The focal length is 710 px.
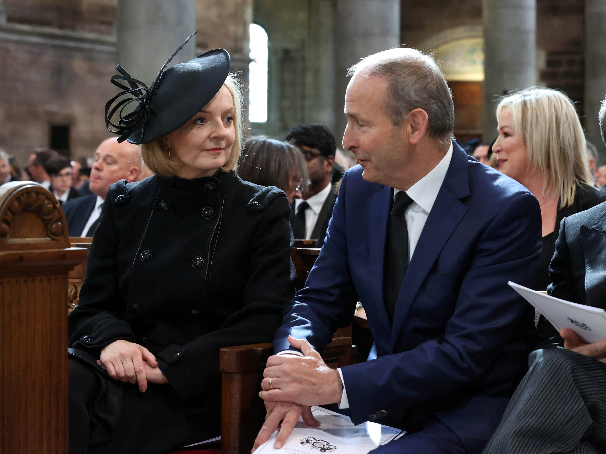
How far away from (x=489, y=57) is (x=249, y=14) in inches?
238

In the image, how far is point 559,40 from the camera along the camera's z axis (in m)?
20.2

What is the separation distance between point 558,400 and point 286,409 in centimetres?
76

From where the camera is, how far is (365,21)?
10845mm

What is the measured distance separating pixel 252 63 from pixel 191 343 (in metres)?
18.0

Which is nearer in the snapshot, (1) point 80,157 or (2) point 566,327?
(2) point 566,327

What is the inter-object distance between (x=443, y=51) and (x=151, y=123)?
64.7 ft

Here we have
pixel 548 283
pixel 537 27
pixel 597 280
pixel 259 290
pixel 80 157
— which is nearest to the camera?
pixel 597 280

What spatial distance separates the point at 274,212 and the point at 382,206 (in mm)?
397

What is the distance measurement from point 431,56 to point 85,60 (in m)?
13.6

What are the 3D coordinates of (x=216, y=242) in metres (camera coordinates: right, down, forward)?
(-0.30, 0.05, 2.45)

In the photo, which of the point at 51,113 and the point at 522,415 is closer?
the point at 522,415

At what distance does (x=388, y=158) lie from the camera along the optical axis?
7.27 ft

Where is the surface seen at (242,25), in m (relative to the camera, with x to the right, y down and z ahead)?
(-1.42, -4.77, 16.85)

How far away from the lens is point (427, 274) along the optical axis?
2124mm

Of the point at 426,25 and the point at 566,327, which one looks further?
the point at 426,25

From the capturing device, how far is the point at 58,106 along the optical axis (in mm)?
14372

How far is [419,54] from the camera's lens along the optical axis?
2253 millimetres

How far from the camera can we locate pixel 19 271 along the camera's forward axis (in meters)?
1.76

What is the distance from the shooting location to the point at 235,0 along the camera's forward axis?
16737 mm

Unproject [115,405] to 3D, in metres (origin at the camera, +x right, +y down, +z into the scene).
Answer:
(-0.58, 0.55, 2.19)

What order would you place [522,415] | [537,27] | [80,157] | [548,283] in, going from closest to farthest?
1. [522,415]
2. [548,283]
3. [80,157]
4. [537,27]

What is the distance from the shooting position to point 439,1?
2089 centimetres
